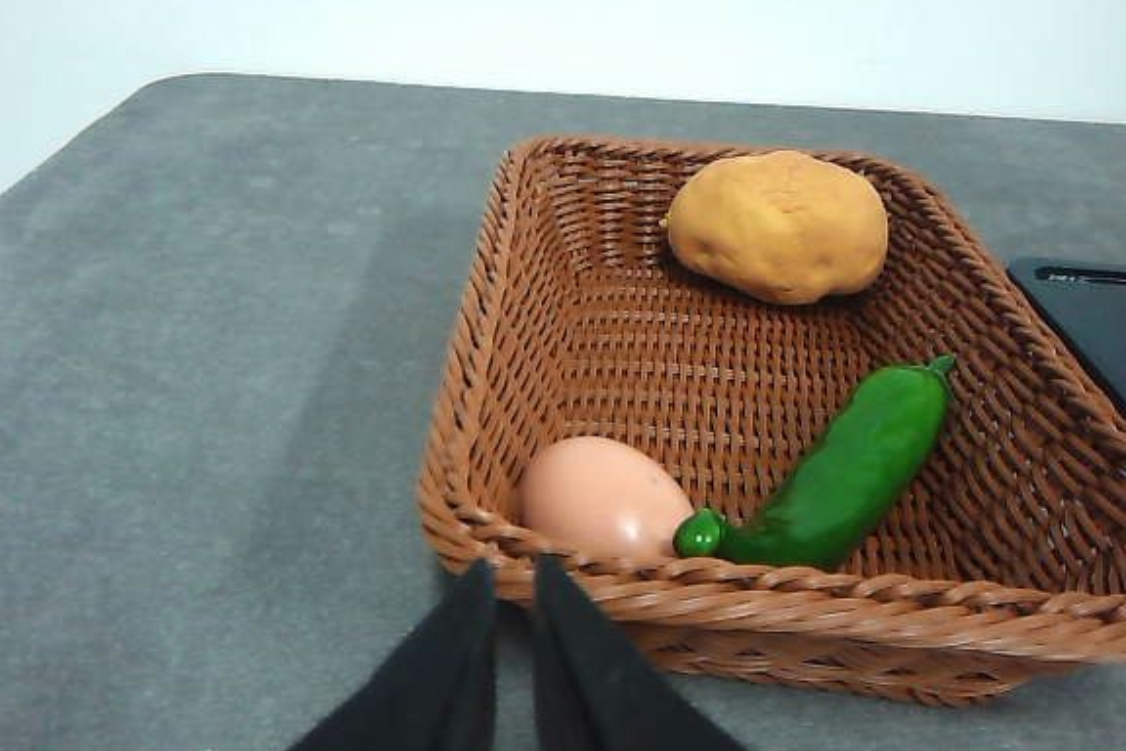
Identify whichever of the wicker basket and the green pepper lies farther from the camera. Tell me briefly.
Probably the wicker basket.
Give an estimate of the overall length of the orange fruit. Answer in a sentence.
It's 93 mm long.
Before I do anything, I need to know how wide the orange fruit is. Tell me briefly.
Probably around 65 mm.
